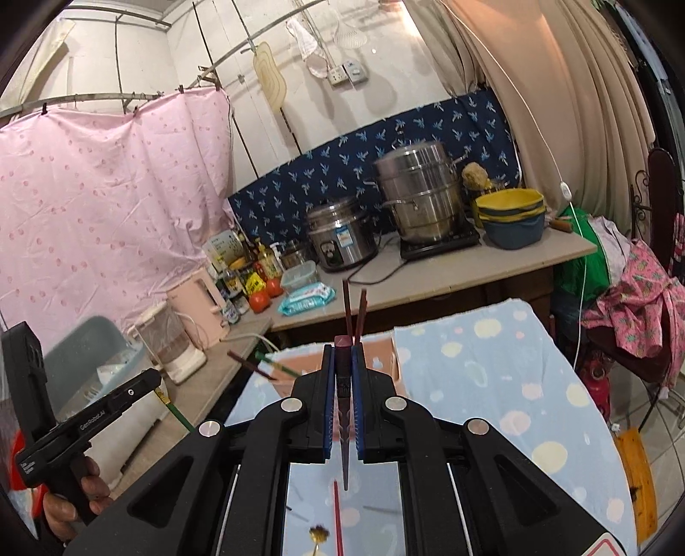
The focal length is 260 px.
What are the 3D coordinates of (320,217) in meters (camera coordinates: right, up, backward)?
(-0.089, 0.268, -0.984)

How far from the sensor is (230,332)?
33.55 inches

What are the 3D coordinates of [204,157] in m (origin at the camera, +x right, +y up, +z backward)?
(-0.712, 0.662, -1.091)

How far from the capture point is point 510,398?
33.0 cm

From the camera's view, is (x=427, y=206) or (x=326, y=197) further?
(x=326, y=197)

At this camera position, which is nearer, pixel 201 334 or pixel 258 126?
pixel 201 334

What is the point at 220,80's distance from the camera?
3.490 ft

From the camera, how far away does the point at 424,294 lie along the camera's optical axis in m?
0.683

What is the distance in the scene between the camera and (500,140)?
2.733 ft

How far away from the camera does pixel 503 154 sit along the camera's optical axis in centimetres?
84.6

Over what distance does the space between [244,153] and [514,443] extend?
1610mm

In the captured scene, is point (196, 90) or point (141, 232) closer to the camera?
point (141, 232)

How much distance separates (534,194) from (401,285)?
0.534m

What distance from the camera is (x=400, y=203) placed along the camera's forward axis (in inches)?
32.19

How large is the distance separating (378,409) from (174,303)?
0.871 metres

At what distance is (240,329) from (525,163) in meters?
1.279

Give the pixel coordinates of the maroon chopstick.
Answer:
(343, 424)

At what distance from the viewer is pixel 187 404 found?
21.14 inches
